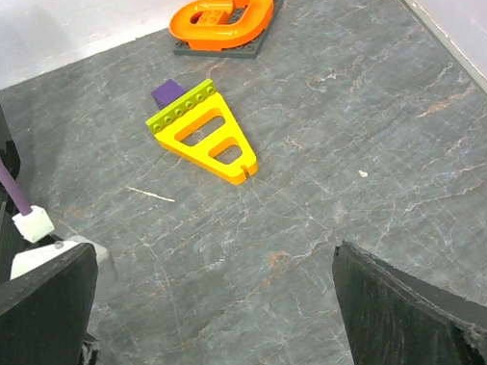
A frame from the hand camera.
Approach-axis distance from fingertips to the yellow toy at 198,106, please. Give it in cm. Format: JSON Answer: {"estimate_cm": 33.0}
What's the sideways correction so the jaws line up with the yellow toy at 198,106? Give it in cm. Format: JSON Use signs: + is right. Answer: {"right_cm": -2.2}
